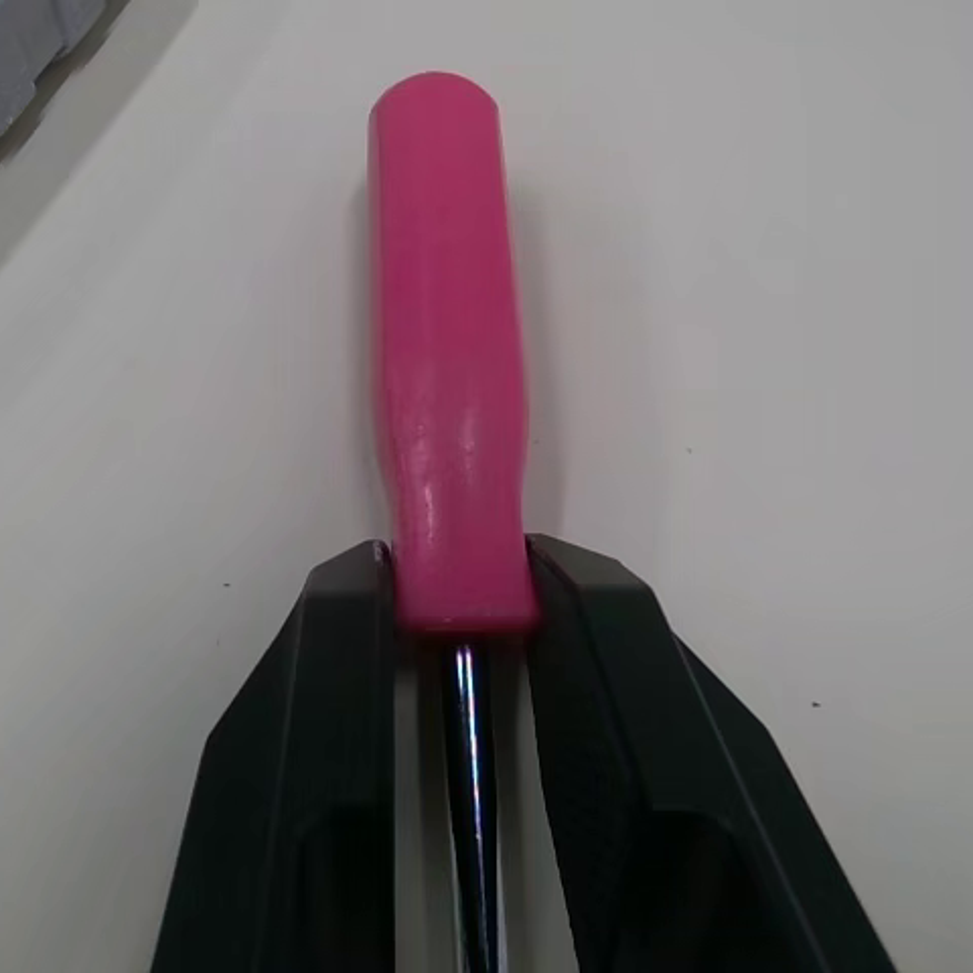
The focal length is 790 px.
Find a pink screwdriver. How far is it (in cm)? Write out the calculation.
Pixel: (444, 345)
Edge pixels: (396, 527), (520, 518)
Apparent size = sqrt((520 - 396)^2 + (527 - 518)^2) = 124 px
Actual size ≈ 1.4 cm
Depth = focal length * actual size / apparent size = 790 * 1.4 / 124 = 8.9 cm
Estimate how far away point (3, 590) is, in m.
0.10
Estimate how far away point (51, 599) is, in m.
0.10
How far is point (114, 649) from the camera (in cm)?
9.6
